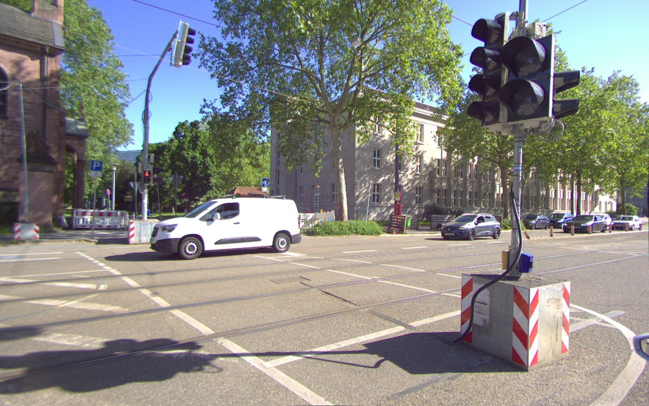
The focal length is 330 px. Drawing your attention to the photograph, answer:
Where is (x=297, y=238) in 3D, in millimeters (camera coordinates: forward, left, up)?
(11709, 1026, -1122)

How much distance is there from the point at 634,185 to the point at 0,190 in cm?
7765

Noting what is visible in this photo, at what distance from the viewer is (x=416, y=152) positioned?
126ft

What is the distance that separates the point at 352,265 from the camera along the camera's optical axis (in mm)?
8740

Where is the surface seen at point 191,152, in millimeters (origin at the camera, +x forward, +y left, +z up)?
(46715, 18974, 7205)

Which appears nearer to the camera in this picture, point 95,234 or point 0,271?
point 0,271

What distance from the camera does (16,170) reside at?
17.4m

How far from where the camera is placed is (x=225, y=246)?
1020cm

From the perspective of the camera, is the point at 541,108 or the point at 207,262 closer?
the point at 541,108

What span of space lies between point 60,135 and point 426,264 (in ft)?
67.5

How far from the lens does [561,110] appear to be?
3.36 metres

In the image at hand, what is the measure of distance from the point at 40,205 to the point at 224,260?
12.9m

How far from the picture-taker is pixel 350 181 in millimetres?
33548

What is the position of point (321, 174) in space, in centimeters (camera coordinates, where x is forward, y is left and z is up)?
(3792, 66, 342)

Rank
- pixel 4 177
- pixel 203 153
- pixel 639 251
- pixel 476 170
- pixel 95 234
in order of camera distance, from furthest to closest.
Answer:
1. pixel 203 153
2. pixel 476 170
3. pixel 4 177
4. pixel 95 234
5. pixel 639 251

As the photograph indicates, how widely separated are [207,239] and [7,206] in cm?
1488

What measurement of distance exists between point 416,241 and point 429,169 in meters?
25.9

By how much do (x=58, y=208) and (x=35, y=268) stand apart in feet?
43.8

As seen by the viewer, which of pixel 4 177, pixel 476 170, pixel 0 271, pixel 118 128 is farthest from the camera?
pixel 476 170

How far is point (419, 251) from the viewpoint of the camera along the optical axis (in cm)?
1168

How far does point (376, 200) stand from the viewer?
35071 mm

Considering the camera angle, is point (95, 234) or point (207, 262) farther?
point (95, 234)

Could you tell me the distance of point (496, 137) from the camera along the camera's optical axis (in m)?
3.53
